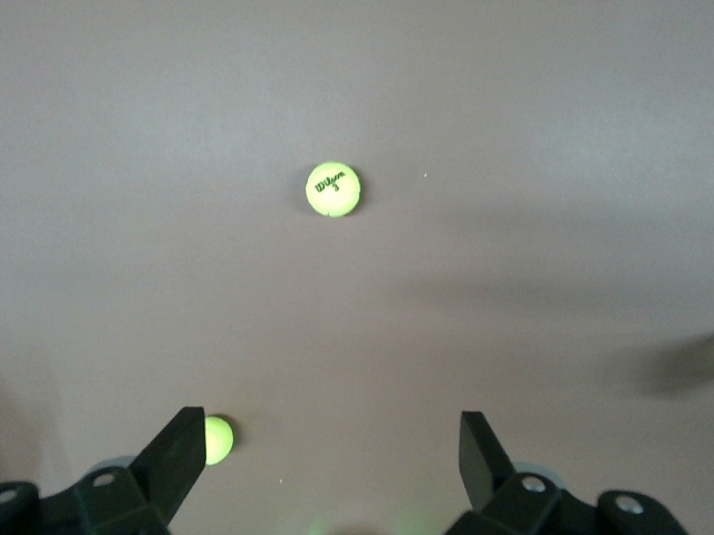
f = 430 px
Input: Under 20 cm from my fingertips to the ball located at (333, 183)?
[a] Yes [b] No
Output: [b] No
